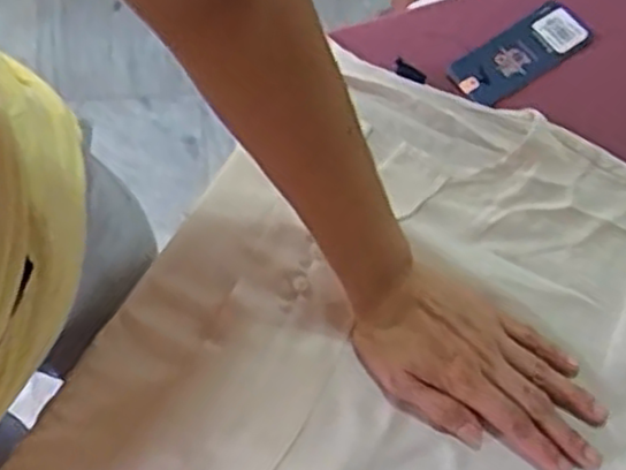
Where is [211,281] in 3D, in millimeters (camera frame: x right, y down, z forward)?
(-69, 32, 553)

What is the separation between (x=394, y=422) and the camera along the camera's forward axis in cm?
51.7

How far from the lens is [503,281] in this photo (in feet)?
1.81

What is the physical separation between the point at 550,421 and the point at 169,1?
337 mm

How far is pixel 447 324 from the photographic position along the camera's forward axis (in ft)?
1.69

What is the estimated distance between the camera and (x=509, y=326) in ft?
1.72

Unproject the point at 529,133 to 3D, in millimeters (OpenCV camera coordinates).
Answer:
(162, -76, 593)

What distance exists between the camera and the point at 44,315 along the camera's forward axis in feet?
1.51

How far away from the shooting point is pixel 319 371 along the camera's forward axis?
53.0cm

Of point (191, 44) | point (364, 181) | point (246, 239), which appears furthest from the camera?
point (246, 239)

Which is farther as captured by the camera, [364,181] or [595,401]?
[595,401]

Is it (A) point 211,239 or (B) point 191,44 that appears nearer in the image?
(B) point 191,44

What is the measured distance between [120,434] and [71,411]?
0.04 meters

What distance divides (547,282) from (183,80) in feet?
3.53

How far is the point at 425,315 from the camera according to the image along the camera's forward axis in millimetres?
511

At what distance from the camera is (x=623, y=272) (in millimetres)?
552

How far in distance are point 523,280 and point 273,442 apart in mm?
203

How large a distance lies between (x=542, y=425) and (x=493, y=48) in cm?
29.7

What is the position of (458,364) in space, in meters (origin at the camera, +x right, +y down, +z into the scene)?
(0.093, 0.082, 0.507)

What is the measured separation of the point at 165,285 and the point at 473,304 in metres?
0.21

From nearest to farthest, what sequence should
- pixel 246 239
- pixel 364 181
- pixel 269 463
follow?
1. pixel 364 181
2. pixel 269 463
3. pixel 246 239

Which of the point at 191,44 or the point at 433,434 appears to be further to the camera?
the point at 433,434

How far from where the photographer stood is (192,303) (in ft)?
1.80
